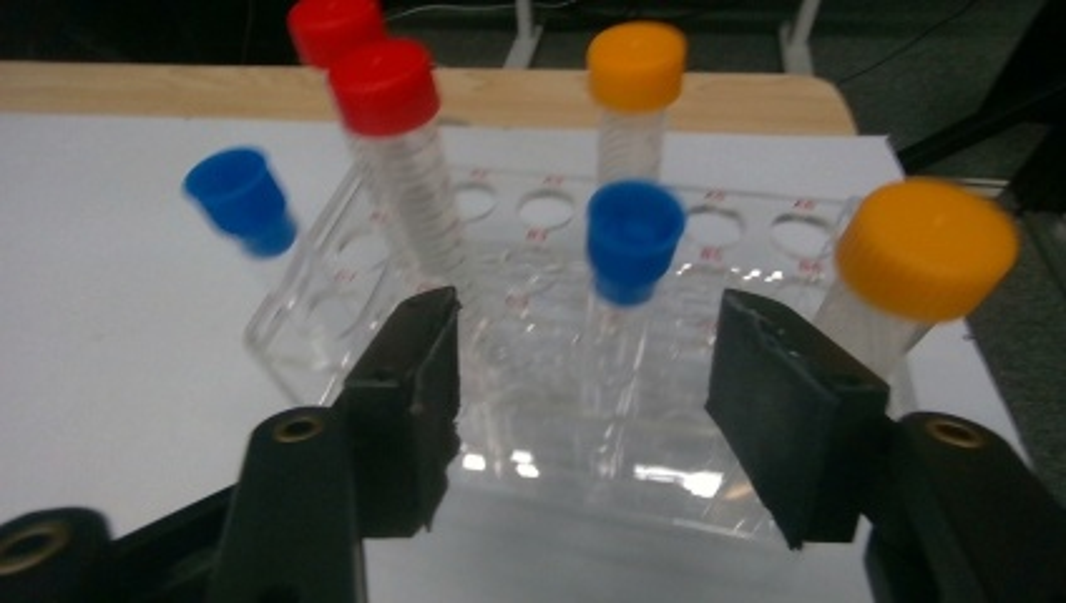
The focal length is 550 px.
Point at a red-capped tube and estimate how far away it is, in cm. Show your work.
Position in the image: (383, 86)
Opposite edges: (339, 105), (431, 72)
Size in the image = sqrt((431 - 339)^2 + (105 - 72)^2) = 98 px
Physical size: about 1.9 cm
Distance = focal length * physical size / size in the image = 550 * 1.9 / 98 = 10.7 cm
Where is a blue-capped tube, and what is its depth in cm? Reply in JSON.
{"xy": [634, 237], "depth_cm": 9.0}
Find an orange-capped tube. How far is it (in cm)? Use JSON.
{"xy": [928, 249], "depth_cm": 7.6}
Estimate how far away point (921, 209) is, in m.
0.080
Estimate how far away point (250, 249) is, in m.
0.114
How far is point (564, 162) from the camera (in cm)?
28.8
